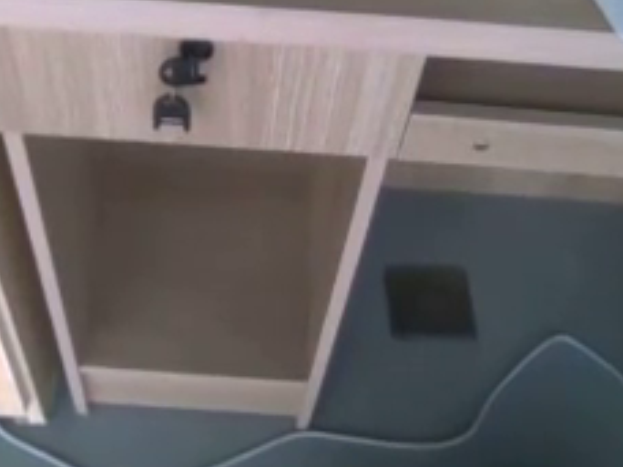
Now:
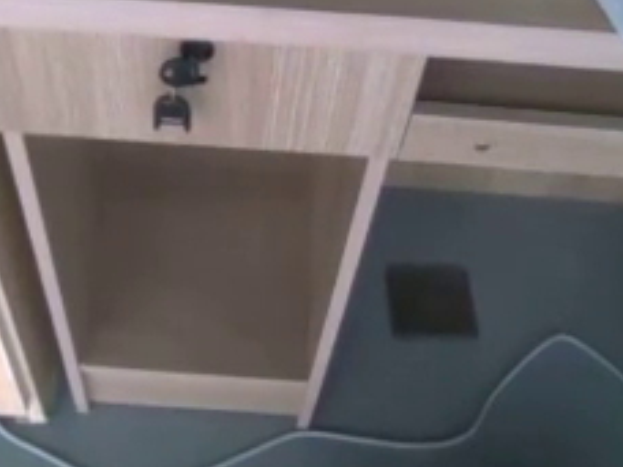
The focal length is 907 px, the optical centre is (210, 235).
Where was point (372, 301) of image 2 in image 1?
[372, 302]
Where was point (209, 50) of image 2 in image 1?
[208, 50]
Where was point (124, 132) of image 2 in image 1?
[123, 132]
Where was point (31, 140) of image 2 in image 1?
[31, 140]
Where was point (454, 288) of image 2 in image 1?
[453, 288]
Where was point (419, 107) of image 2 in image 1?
[418, 107]
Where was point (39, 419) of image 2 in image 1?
[38, 419]
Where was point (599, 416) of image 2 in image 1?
[599, 416]
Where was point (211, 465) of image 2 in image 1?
[211, 466]
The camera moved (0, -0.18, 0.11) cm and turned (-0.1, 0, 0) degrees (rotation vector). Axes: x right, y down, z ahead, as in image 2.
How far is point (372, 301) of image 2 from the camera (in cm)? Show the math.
In image 1: (372, 302)
Lens distortion: small
With the camera's turn undone = (372, 302) rotated by (0.1, 0, 0) degrees = (372, 300)
Shift in y = 300 - 301 = -1 px, too small to triangulate
Depth ≈ 125.1 cm
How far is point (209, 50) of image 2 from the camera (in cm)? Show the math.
In image 1: (208, 50)
Lens distortion: small
With the camera's turn undone = (208, 50) rotated by (0.1, 0, 0) degrees = (208, 48)
Shift in y = 48 - 50 = -2 px, too small to triangulate
Depth ≈ 56.8 cm
